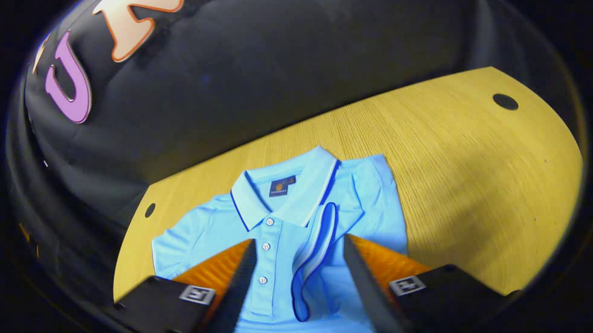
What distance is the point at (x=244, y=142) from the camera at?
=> I'd say 38.7 cm.
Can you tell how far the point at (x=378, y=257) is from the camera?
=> Depth: 10.3 cm.
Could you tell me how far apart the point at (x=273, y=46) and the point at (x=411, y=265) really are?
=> Estimated: 33.1 cm.
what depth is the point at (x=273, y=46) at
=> It's about 23.8 cm away.
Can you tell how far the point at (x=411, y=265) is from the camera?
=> 8.4 cm, roughly.
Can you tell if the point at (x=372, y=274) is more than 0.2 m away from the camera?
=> no
